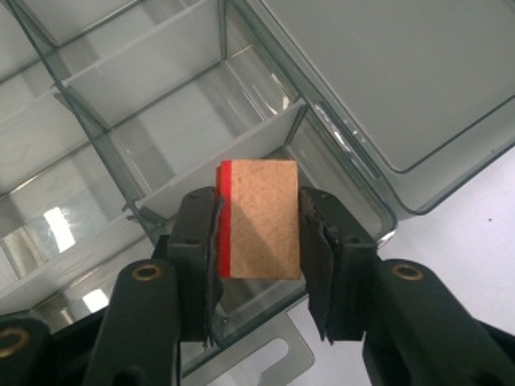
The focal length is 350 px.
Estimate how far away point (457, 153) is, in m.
0.140
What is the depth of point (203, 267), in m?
0.070
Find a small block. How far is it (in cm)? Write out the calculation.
Position in the image: (258, 219)
Edges: (257, 160), (257, 279)
Apparent size = 279 − 160 = 119 px
True size ≈ 3.0 cm
Distance from the camera = focal length × true size ÷ apparent size = 350 × 3.0 ÷ 119 = 8.8 cm
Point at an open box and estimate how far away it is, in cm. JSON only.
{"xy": [87, 121], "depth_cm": 12.3}
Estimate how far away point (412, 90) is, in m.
0.147
